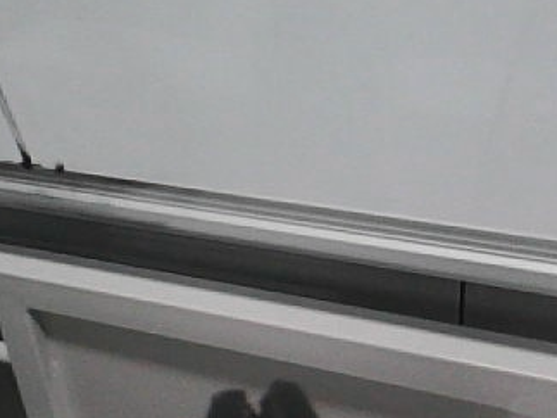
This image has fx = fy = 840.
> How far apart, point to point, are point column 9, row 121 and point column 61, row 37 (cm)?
5.1 centimeters
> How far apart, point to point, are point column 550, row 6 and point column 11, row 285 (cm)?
25.9 centimeters
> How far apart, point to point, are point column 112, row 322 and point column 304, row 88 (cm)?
14.9 centimeters
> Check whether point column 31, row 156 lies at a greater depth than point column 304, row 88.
Yep
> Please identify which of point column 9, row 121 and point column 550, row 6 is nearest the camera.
Point column 550, row 6
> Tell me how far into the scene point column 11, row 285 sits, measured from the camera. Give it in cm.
38.0 centimeters
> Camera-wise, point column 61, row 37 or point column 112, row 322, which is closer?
Point column 61, row 37
